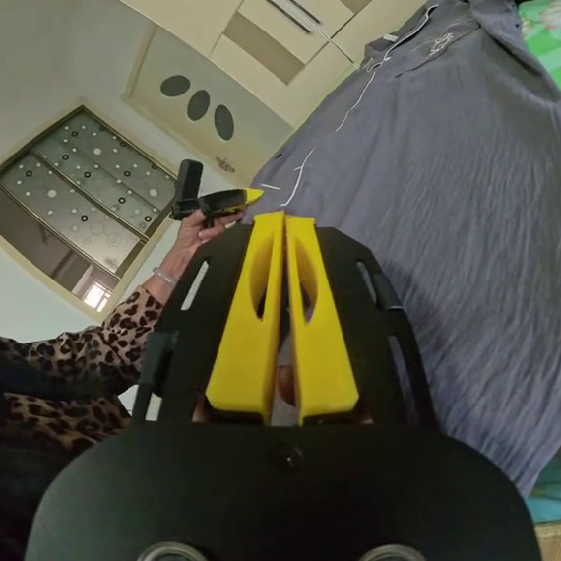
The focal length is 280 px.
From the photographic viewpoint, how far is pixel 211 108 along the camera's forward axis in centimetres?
205.4

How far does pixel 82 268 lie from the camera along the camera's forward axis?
1.81 meters

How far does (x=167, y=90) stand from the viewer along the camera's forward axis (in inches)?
77.97

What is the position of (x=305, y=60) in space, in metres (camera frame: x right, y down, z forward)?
(0.107, -1.000, 1.014)

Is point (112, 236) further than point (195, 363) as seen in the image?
Yes

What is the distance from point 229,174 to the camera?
2580mm

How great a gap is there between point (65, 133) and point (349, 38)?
255.6cm

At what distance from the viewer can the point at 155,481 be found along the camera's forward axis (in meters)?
0.04

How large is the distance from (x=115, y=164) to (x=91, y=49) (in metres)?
1.23

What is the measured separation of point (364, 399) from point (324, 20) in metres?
1.38

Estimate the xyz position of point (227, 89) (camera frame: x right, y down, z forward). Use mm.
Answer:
(-440, -1518, 1868)

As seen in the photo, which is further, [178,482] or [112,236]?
[112,236]

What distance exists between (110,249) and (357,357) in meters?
2.37

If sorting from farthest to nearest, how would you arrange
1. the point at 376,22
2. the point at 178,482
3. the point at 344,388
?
the point at 376,22, the point at 344,388, the point at 178,482

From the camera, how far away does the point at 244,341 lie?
2.94 inches

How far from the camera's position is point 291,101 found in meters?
1.19

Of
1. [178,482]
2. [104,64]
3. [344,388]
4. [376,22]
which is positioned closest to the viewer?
[178,482]

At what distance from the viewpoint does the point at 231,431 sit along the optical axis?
5.2cm

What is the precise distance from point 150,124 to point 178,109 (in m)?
0.42

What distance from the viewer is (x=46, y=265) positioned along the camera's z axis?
1645 millimetres

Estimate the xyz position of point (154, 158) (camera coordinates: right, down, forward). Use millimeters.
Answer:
(-1232, -1141, 2346)

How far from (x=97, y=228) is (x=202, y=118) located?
51.62 inches

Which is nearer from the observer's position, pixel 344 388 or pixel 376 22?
pixel 344 388
